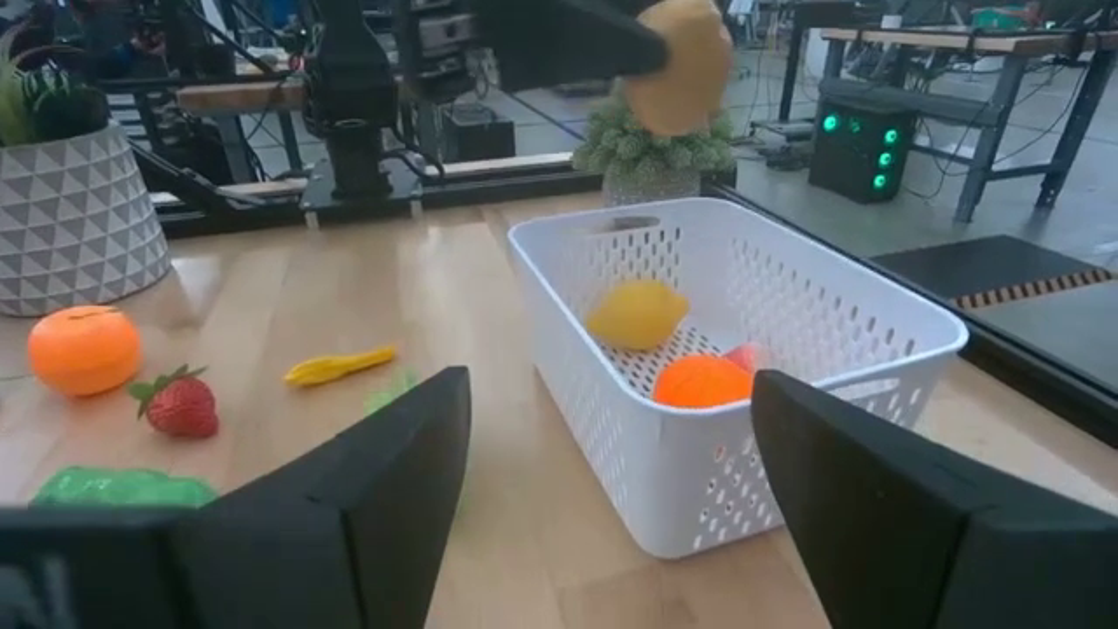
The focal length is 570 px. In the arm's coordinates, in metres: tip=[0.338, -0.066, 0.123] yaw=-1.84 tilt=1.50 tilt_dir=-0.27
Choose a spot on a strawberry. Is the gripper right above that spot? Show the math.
Strawberry: pixel (177, 399)
Where the gripper would land: below the picture
Gap right in the picture ≈ -0.213 m
Gap up in the picture ≈ 0.160 m
Picture right, in the arm's axes = (cos(yaw), sin(yaw)) = (cos(-1.84), sin(-1.84)) = (-0.266, -0.964)
Picture up, in the arm's axes = (-sin(yaw), cos(yaw)) = (0.964, -0.266)
Move = gap right · picture right + gap up · picture up = -0.213 · (-0.266, -0.964) + 0.160 · (0.964, -0.266) = (0.211, 0.163) m
Goal = tip + move = (0.338, -0.066) + (0.211, 0.163) = (0.549, 0.097) m
Length of the move = √(0.211² + 0.163²) = 0.267 m
Lined up (within 0.02 m)? 0.267 ≥ 0.02, so no
